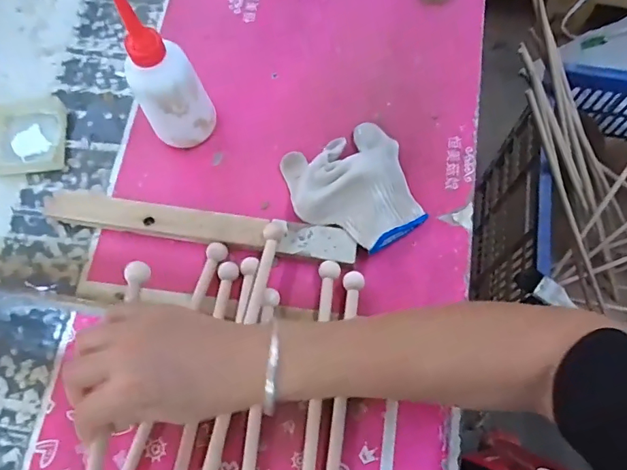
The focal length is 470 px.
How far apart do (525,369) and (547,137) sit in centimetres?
50.6

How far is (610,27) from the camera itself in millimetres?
1129

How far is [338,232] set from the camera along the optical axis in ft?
1.422

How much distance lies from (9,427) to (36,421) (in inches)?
0.88

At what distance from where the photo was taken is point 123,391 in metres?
0.294

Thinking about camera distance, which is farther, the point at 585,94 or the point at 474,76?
the point at 585,94

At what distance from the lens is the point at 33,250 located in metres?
0.457

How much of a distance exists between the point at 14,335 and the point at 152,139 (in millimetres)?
225

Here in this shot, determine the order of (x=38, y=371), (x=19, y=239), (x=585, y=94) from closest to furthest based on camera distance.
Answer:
1. (x=38, y=371)
2. (x=19, y=239)
3. (x=585, y=94)

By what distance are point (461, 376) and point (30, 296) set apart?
0.383 meters

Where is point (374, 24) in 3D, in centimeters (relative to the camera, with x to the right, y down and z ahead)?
(6.7, -22.9, 52.9)

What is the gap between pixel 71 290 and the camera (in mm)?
440

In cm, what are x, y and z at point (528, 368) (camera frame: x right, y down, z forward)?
(14.0, 8.7, 29.7)

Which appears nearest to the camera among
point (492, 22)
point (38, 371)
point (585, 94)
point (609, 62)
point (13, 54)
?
point (38, 371)

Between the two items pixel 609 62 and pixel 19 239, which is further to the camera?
pixel 609 62

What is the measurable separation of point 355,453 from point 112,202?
1.025 feet

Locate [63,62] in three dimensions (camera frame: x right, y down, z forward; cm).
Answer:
(-26.9, -18.6, 53.0)

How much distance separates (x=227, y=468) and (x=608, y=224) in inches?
36.58

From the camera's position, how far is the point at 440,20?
0.520 m

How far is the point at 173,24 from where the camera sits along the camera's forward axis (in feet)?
1.757

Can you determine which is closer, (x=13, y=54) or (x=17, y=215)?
(x=17, y=215)

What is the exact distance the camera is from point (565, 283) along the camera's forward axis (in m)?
0.980

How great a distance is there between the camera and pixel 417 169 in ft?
1.562
